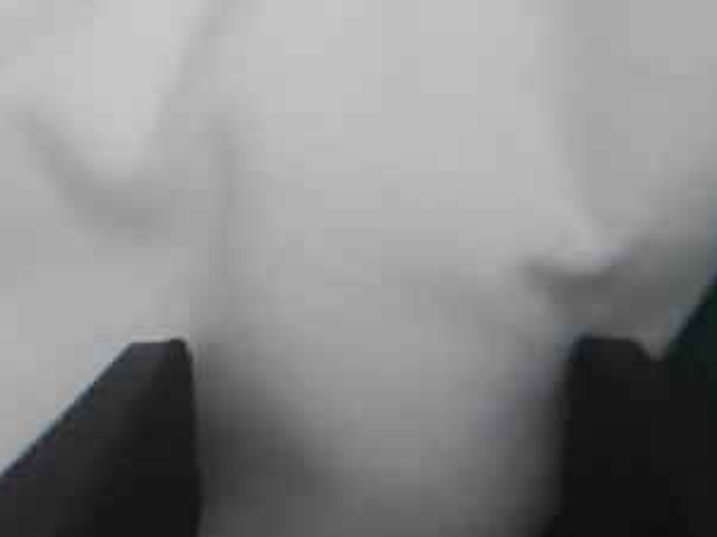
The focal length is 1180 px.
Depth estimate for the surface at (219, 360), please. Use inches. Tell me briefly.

Depth: 5.2 in.

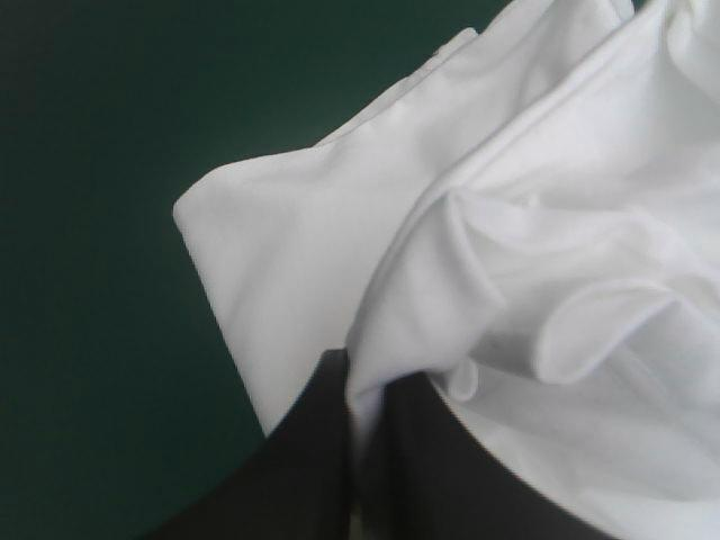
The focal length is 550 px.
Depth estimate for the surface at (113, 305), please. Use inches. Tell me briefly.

Depth: 10.0 in.

